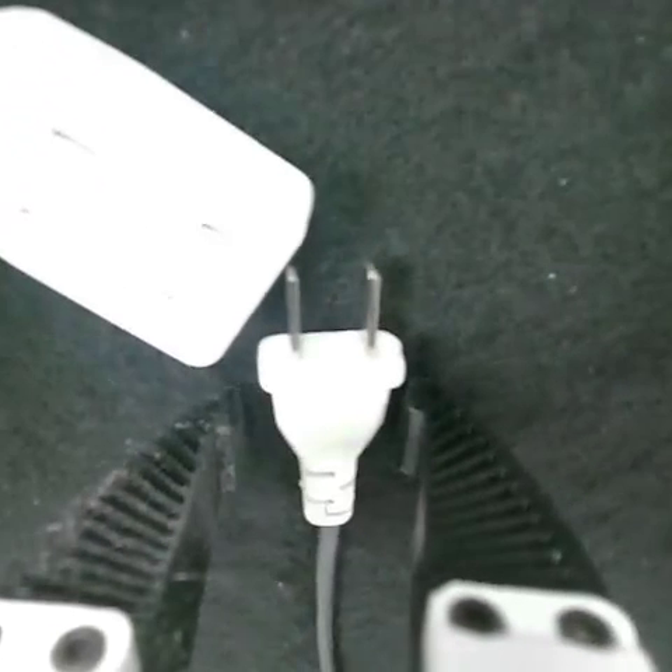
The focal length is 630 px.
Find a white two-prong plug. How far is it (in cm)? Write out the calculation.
Location: (328, 381)
Opposite edges: (272, 397), (390, 395)
Size in pixels = sqrt((390 - 272)^2 + (397 - 395)^2) = 118 px
True size ≈ 2.0 cm
Depth = focal length * true size / size in pixels = 630 * 2.0 / 118 = 10.7 cm
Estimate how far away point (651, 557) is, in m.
0.133
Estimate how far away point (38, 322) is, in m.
0.114
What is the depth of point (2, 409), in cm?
12.3
